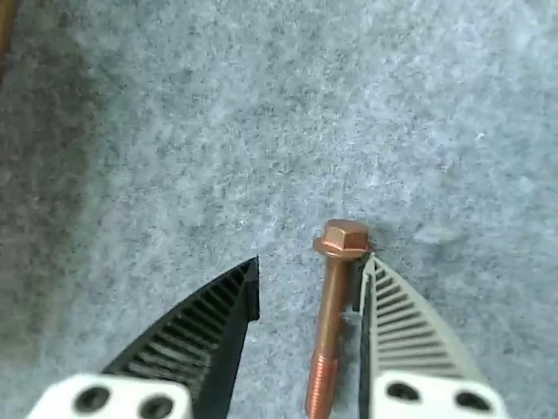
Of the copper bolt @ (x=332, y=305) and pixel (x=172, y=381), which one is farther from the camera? copper bolt @ (x=332, y=305)
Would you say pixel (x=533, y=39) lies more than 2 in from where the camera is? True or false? true
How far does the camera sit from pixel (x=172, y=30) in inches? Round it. 5
